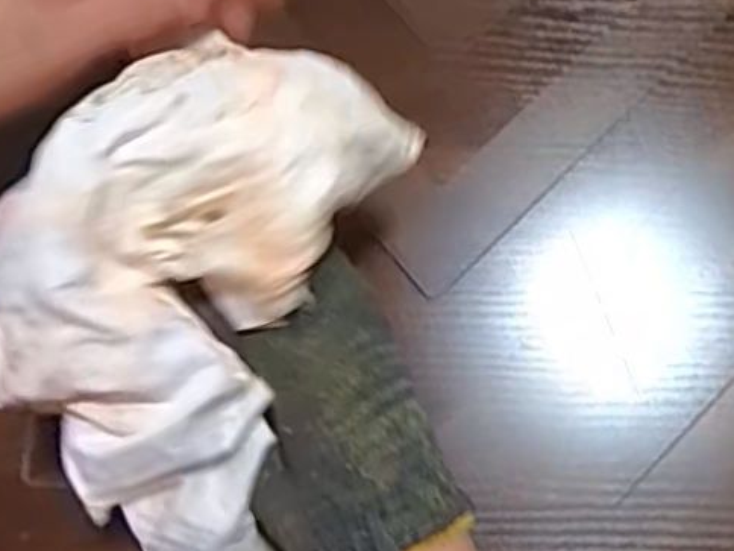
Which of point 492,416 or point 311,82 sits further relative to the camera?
point 492,416

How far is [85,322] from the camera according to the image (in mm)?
270

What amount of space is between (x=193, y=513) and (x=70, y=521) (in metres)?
0.110

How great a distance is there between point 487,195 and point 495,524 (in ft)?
0.482

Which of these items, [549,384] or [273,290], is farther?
[549,384]

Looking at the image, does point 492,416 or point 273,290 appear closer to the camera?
point 273,290

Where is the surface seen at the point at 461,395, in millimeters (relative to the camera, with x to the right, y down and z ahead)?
(44, 53, 391)

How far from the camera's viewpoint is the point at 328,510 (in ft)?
0.970

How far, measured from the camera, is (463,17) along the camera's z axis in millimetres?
421

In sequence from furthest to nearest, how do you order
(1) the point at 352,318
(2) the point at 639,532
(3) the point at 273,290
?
(2) the point at 639,532 → (1) the point at 352,318 → (3) the point at 273,290

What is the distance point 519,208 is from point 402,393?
135mm

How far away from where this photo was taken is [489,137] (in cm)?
41.0

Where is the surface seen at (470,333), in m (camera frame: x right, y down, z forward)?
(0.048, 0.026, 0.396)

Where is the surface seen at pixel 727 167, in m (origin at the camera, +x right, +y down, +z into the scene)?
(0.169, -0.050, 0.393)

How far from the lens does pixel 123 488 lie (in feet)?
1.000

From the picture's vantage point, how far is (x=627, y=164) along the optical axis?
401mm

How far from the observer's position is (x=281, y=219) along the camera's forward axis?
26.3 centimetres

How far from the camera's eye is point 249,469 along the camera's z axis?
1.070 feet

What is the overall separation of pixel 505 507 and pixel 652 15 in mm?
239

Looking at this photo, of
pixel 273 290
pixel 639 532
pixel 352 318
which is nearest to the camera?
pixel 273 290

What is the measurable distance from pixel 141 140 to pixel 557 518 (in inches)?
9.12

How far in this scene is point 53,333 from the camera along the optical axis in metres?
0.274

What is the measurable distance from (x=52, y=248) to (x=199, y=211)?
0.136 ft
